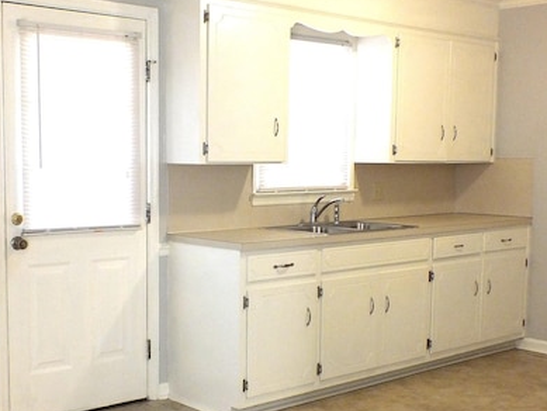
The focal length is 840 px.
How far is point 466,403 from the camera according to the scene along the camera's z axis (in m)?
4.40

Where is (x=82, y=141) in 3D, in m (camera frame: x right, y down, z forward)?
(-0.91, -0.31, 3.95)

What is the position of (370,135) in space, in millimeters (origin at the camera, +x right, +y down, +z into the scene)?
(580, -417, 5104)

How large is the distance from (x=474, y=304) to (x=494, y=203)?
2.94 feet

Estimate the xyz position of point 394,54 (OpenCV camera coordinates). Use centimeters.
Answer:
(70, -88, 497)

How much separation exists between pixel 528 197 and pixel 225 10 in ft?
8.64

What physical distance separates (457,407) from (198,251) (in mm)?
1549

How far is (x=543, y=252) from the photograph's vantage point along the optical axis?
220 inches

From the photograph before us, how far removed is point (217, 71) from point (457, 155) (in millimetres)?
2074

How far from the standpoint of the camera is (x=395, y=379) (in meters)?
4.78

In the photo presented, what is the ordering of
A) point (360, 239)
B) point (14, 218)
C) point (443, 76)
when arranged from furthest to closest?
1. point (443, 76)
2. point (360, 239)
3. point (14, 218)

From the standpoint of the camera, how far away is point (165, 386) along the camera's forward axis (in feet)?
14.2

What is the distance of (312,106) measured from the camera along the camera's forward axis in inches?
194

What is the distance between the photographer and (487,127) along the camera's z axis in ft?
18.7

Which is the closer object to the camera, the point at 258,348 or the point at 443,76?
the point at 258,348

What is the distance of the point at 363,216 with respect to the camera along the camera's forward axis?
5338mm

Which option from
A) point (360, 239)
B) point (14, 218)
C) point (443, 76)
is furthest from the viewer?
point (443, 76)

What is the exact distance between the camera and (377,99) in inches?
199

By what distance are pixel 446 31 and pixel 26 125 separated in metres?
2.77

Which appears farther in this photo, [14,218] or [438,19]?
[438,19]

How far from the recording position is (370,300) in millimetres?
4546

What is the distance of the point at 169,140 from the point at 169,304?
0.85 meters
